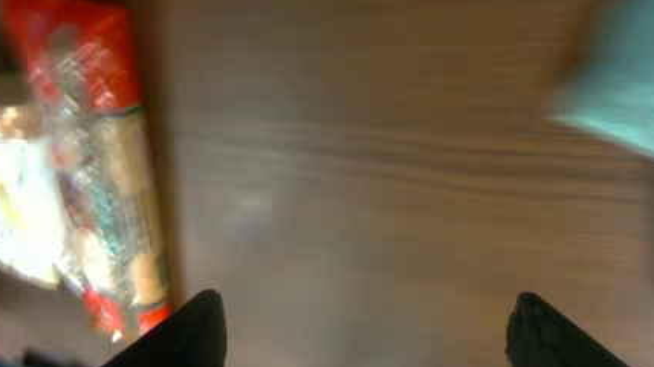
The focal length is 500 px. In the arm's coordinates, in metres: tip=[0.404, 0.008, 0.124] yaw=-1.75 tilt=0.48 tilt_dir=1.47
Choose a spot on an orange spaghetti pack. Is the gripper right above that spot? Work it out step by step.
Orange spaghetti pack: pixel (69, 31)
Going straight down, the gripper lands at: (519, 90)
Offset right in the picture ≈ -0.233 m
Offset up in the picture ≈ 0.005 m
Picture right, in the arm's axes = (cos(yaw), sin(yaw)) = (cos(-1.75), sin(-1.75)) = (-0.178, -0.984)
Picture up, in the arm's axes = (-sin(yaw), cos(yaw)) = (0.984, -0.178)
Move = offset right × picture right + offset up × picture up = -0.233 × (-0.178, -0.984) + 0.005 × (0.984, -0.178) = (0.046, 0.228) m
New position = tip + move = (0.404, 0.008) + (0.046, 0.228) = (0.450, 0.236) m
Distance to move = √(0.046² + 0.228²) = 0.233 m
Lined up (within 0.02 m)? 0.233 ≥ 0.02, so no
